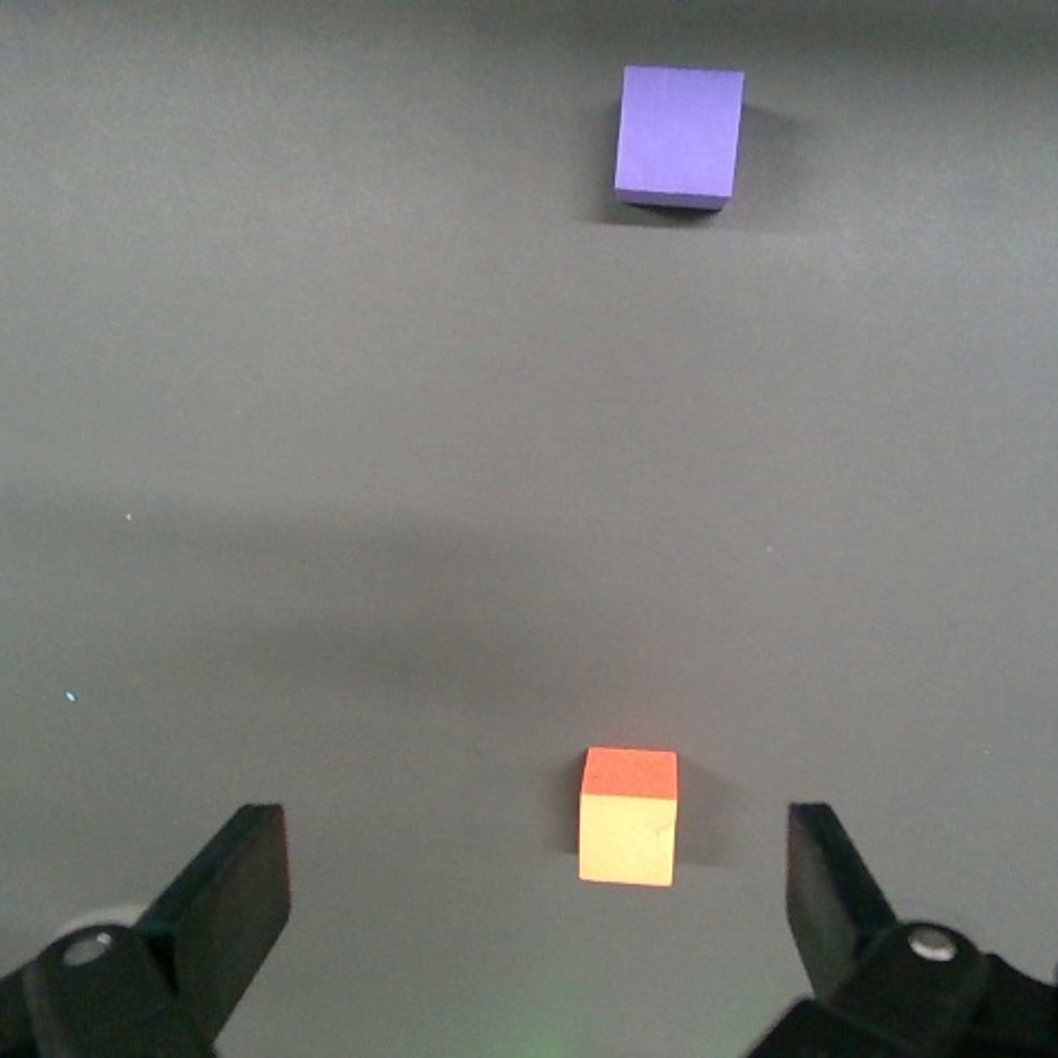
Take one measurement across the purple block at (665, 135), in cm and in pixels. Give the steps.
Physical span ≈ 5.9 cm
Edge pixels: (621, 132), (737, 141)
Apparent span = √((737 - 621)² + (141 - 132)²) = 116 px
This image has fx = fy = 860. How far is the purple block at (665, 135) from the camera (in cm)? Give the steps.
Distance from the camera = focal length · physical span / apparent span = 860 · 5.9 / 116 = 43.7 cm
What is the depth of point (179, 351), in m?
0.548
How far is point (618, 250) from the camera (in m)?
0.507
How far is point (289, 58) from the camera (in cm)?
49.9
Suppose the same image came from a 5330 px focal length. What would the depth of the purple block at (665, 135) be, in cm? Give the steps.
Distance from the camera = focal length · physical span / apparent span = 5330 · 5.9 / 116 = 271.1 cm
